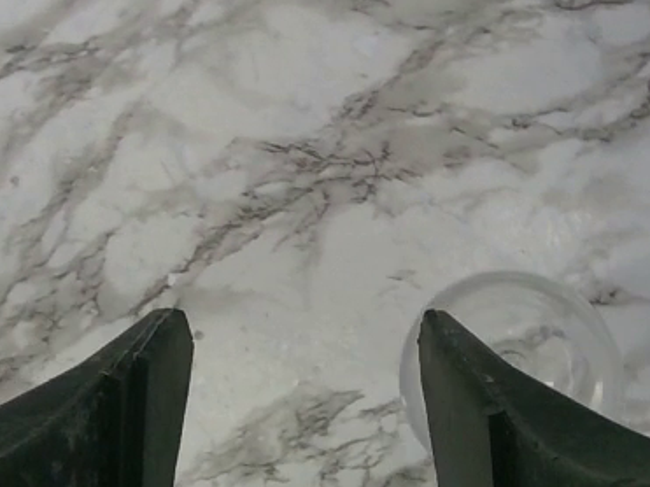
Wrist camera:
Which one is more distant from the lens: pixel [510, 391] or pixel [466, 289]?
For pixel [510, 391] versus pixel [466, 289], the deeper object is pixel [466, 289].
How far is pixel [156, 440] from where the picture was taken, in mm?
From the lens, pixel [156, 440] is about 120mm away.
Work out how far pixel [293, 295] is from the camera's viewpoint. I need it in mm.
Pixel [293, 295] is at a depth of 388mm.
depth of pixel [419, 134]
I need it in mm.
The camera sees pixel [419, 134] at a depth of 381mm.
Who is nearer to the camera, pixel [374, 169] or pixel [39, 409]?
Comparing pixel [374, 169] with pixel [39, 409], the nearer to the camera is pixel [39, 409].
